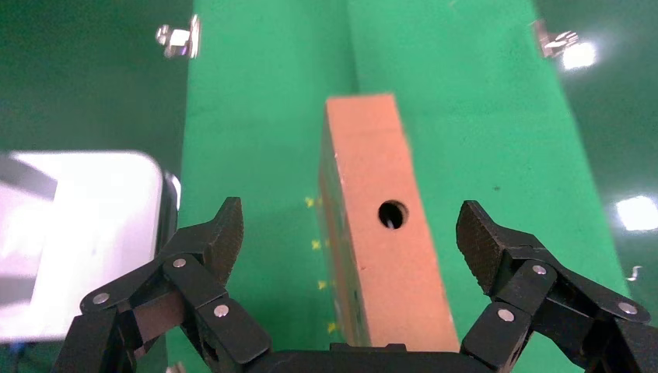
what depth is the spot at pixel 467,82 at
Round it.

Relative to the camera, the spot at pixel 467,82 sits at a depth of 55 cm.

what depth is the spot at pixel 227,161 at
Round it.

Relative to the camera, the spot at pixel 227,161 sits at a depth of 51 cm.

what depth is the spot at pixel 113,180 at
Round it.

Relative to the camera, the spot at pixel 113,180 sits at a depth of 51 cm.

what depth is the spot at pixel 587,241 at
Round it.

Relative to the camera, the spot at pixel 587,241 sits at a depth of 45 cm.

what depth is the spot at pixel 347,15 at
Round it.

Relative to the camera, the spot at pixel 347,15 sits at a depth of 60 cm.

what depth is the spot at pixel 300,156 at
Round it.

Relative to the camera, the spot at pixel 300,156 sits at a depth of 51 cm.

